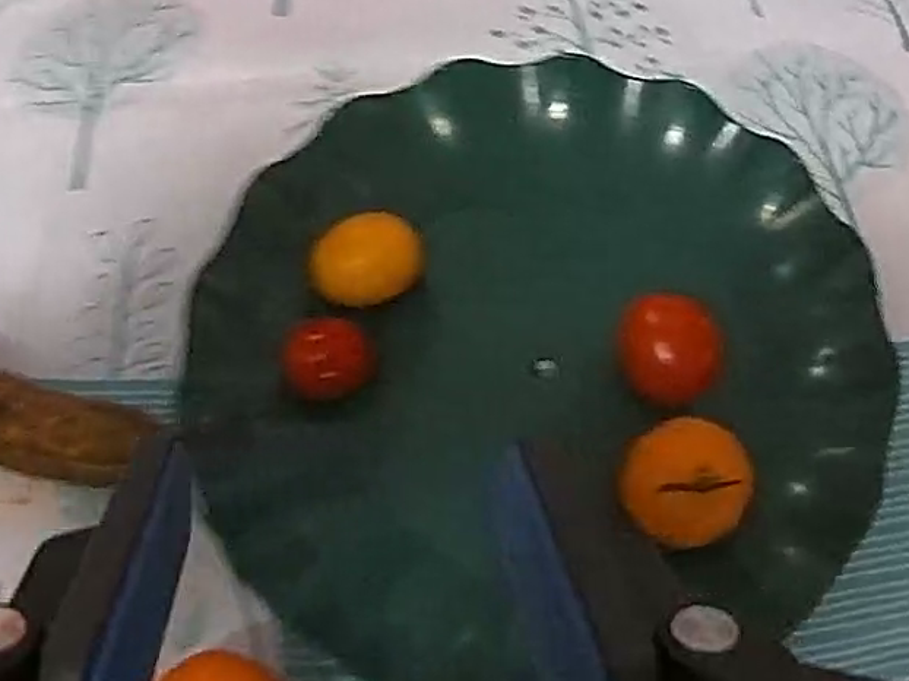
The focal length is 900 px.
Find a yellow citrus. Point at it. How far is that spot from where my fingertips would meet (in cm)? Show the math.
Where the fingertips would meet: at (351, 471), depth ≈ 12.9 cm
Yellow citrus: at (364, 255), depth ≈ 30.0 cm
Forward = object depth - fingertip depth = 30.0 - 12.9 = 17.1 cm
Right of the fingertips ≈ 0.6 cm
Down from the fingertips ≈ -2.6 cm
Total distance = √(forward² + right² + down²) = √(17.1² + 0.6² + (-2.6)²) = 17.3 cm
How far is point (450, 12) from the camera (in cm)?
39.9
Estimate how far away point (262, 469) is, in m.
0.278
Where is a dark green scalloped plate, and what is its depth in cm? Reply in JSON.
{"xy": [545, 127], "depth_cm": 33.4}
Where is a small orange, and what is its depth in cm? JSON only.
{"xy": [689, 480], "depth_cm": 23.7}
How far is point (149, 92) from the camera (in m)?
0.397
